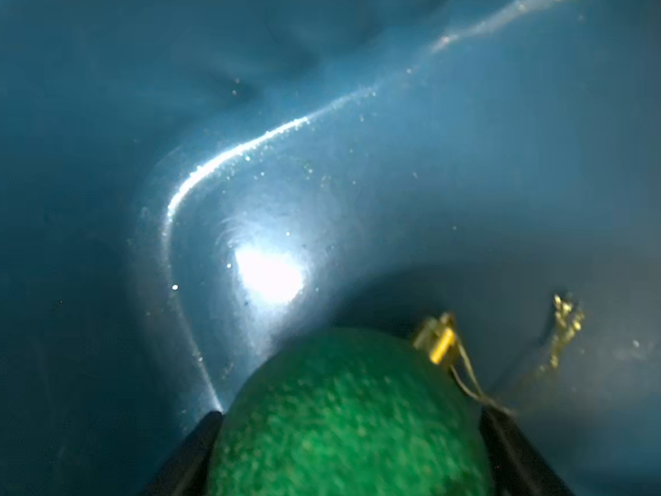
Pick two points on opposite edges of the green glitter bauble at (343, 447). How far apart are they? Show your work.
Actual size ≈ 5.4 cm
Edge pixels: (214, 447), (483, 447)
Size in pixels = 483 − 214 = 269 px
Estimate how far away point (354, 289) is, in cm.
11.1
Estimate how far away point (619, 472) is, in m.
0.108
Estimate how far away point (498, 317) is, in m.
0.106
